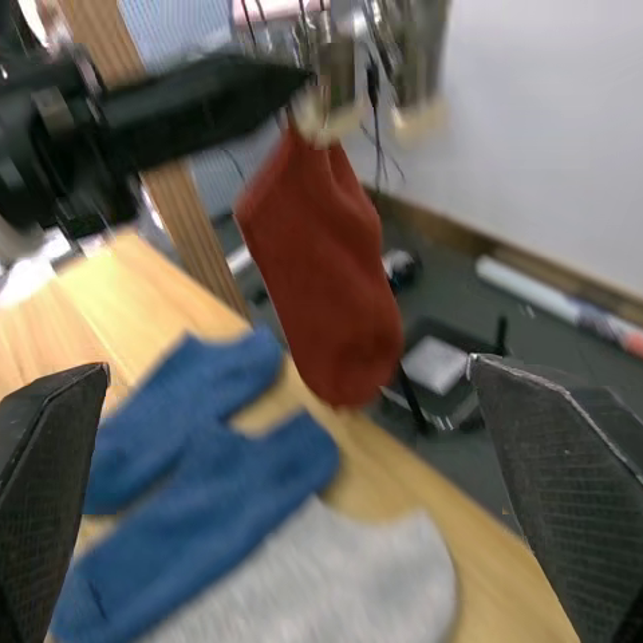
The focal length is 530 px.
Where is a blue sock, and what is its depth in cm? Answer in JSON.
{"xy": [237, 485], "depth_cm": 34.5}
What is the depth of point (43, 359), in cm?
53.7
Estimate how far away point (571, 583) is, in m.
0.073
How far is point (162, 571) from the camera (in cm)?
31.4
